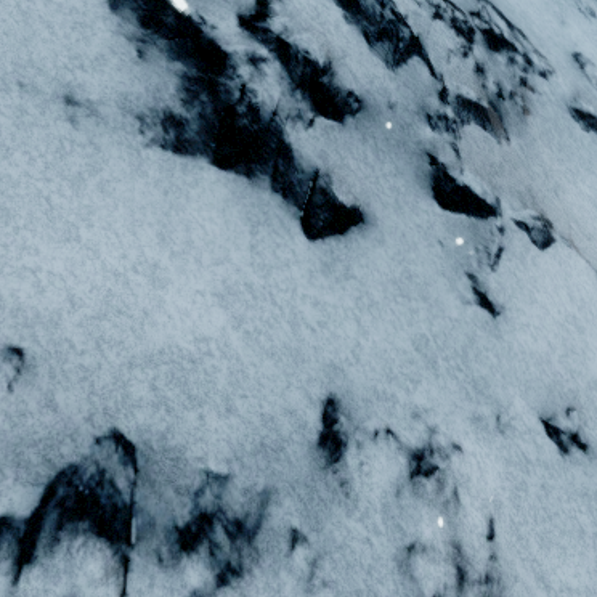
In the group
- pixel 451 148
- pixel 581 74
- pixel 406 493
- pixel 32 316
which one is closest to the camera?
pixel 32 316

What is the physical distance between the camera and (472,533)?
11.8ft

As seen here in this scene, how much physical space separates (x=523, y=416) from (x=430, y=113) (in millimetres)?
2709

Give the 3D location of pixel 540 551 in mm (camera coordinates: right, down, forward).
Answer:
(1628, 1663, 3883)

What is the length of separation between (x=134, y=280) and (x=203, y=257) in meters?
0.49

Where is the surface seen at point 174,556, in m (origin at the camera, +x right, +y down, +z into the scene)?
(-0.59, 1.18, 2.63)

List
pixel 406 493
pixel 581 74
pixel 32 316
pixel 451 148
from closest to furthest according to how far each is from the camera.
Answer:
pixel 32 316
pixel 406 493
pixel 451 148
pixel 581 74

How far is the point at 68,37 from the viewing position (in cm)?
330

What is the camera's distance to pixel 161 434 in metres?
2.84

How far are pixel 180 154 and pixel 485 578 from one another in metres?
3.35

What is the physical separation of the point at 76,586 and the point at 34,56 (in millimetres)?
3027

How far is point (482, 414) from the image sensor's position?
13.2 ft

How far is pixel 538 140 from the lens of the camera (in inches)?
229

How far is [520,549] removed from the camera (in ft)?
12.5

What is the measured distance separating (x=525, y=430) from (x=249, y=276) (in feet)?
7.95

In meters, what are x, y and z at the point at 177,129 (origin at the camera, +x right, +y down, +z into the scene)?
(-0.88, -1.23, 3.51)

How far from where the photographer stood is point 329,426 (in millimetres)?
3349

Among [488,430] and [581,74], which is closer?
[488,430]

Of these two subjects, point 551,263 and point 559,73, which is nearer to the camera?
point 551,263

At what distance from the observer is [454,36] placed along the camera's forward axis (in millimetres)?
5197

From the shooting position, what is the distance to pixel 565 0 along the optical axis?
813 cm

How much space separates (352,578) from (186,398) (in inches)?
51.1

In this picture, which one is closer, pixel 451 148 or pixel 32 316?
pixel 32 316
